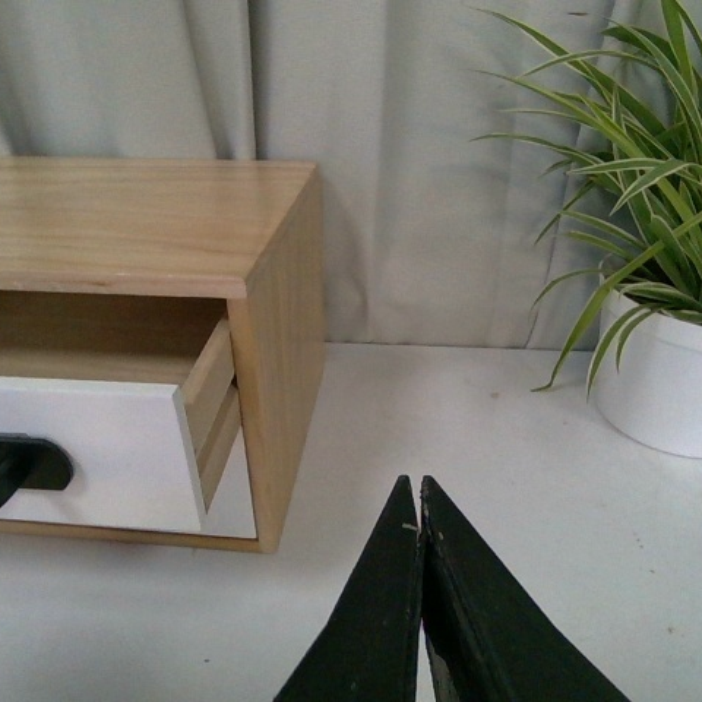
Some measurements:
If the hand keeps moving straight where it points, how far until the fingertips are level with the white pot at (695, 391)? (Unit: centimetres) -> 29.7 centimetres.
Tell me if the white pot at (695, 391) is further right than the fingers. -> Yes.
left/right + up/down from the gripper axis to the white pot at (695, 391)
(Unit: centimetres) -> Right: 25.4 centimetres, then down: 17.5 centimetres.
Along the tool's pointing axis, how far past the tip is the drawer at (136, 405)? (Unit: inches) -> 4.5 inches.
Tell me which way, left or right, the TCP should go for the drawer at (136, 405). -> Left.
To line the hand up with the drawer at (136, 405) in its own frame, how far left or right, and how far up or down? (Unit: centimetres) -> Left: 9.4 centimetres, then down: 6.2 centimetres.
